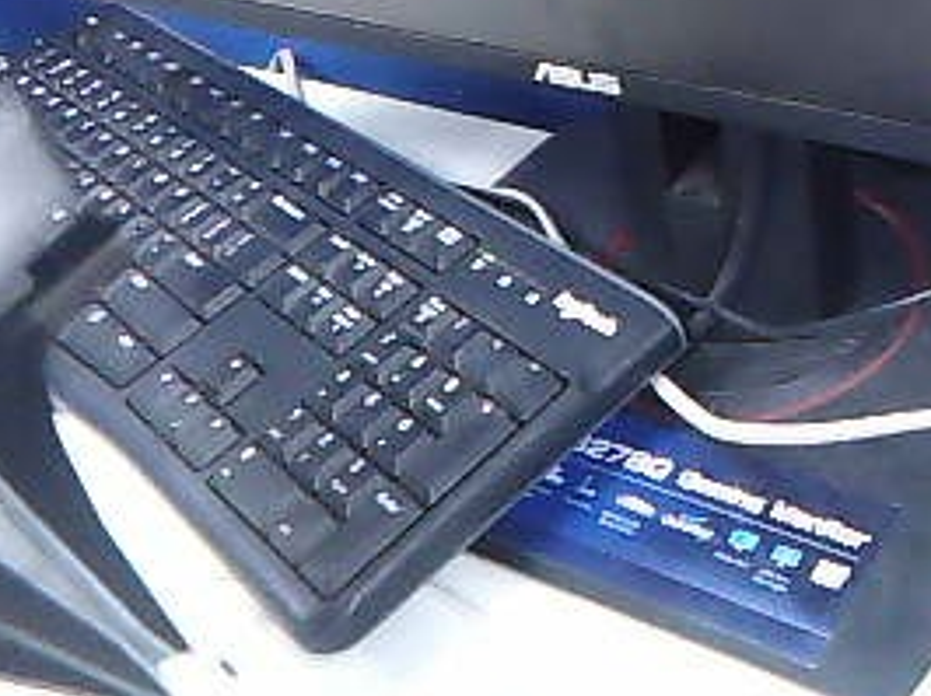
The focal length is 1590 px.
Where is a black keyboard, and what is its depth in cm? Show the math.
Position in the image: (341, 358)
Endpoints: (108, 435), (393, 155)
Size in pixels = sqrt((393 - 108)^2 + (435 - 155)^2) = 400 px
Physical size: about 14.4 cm
Depth = focal length * physical size / size in pixels = 1590 * 14.4 / 400 = 57.2 cm
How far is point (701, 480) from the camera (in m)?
0.493
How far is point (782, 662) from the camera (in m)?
0.438
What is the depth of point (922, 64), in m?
0.373
